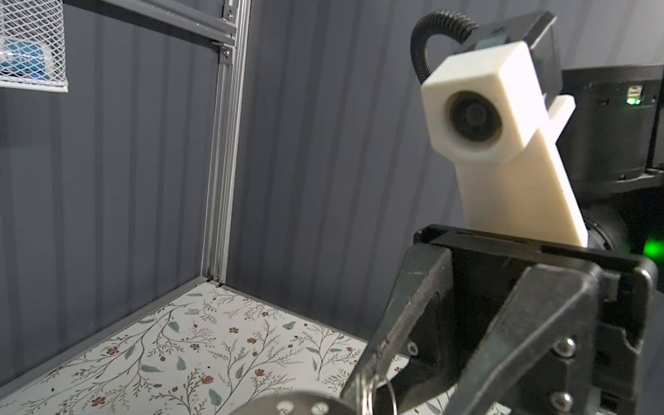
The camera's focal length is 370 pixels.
Query: Is point <500, 157> further back in the scene than point <81, 283>? Answer in JSON.
Result: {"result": false}
Query: Looking at this photo, what's the depth of point <46, 270> in inches? Answer in JSON.
Result: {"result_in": 20.3}
Query: How far off is point <386, 386> from whoever took this picture in inches? Answer in JSON.
Result: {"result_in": 5.7}
Query: How far does the camera sit from point <573, 405> in inches? Answer in JSON.
Result: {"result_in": 5.0}
Query: Give me the range from the camera to point <128, 241>. Use inches. Answer in JSON.
Result: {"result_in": 24.9}
Query: Tell me how far into the scene point <151, 285> sits, measured from the camera. Use inches. Answer in JSON.
Result: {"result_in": 27.8}
